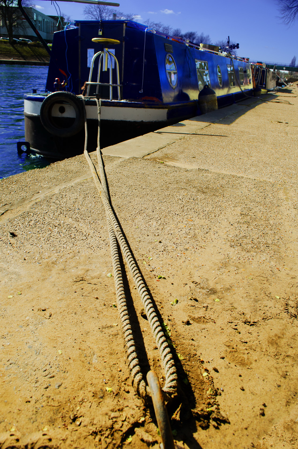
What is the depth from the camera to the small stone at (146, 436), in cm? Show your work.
Edge pixels: (134, 428), (154, 444)
Real size across the line of sight ≈ 9.9 cm
Size in pixels = √((154 - 134)² + (444 - 428)²) = 26 px
Focal length ≈ 300 px
Distance = focal length · real size / size in pixels = 300 · 9.9 / 26 = 114.2 cm
